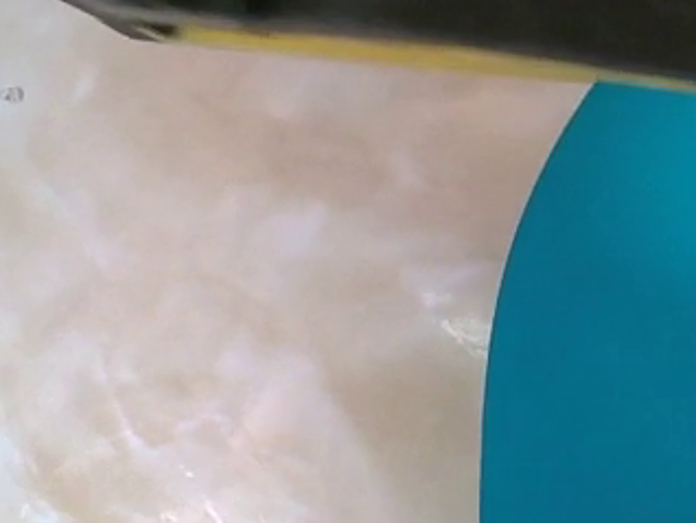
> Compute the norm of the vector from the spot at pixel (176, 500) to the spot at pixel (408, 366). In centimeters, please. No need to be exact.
5 centimeters.
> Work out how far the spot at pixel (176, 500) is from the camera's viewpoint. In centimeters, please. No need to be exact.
16 centimeters.
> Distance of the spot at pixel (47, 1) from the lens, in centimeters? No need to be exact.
19 centimeters.
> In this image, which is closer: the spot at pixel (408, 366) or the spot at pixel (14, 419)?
The spot at pixel (408, 366).
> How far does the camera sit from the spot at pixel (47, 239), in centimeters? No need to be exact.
18 centimeters.
